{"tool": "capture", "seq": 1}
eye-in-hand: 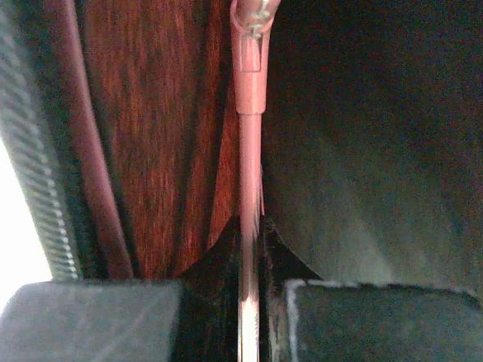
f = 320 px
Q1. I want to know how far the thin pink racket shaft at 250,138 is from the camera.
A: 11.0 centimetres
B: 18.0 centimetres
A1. A: 11.0 centimetres

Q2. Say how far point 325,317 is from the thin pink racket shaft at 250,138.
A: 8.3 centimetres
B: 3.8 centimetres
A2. A: 8.3 centimetres

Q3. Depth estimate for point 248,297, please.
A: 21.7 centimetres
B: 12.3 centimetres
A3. B: 12.3 centimetres

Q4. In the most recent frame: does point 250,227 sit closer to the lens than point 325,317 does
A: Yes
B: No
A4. B: No

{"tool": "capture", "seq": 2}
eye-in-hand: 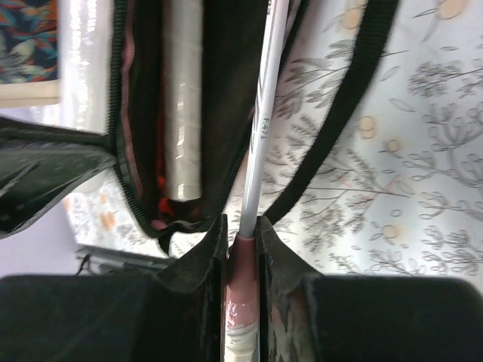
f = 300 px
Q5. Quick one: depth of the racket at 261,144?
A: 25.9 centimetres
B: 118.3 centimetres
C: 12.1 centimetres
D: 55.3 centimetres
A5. C: 12.1 centimetres

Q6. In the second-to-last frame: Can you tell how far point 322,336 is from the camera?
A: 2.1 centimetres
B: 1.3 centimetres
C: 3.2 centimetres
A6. C: 3.2 centimetres

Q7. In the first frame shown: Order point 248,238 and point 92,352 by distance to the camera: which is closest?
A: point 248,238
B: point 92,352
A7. B: point 92,352

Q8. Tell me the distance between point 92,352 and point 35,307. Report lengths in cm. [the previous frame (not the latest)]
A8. 0.9 centimetres

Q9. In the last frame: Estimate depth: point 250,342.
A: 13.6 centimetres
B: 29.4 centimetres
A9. A: 13.6 centimetres

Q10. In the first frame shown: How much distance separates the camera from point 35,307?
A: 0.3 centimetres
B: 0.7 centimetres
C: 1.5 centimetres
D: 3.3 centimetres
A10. D: 3.3 centimetres

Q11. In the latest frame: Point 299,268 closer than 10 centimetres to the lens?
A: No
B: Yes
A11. B: Yes

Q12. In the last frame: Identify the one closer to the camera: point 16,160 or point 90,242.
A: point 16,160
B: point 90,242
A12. A: point 16,160

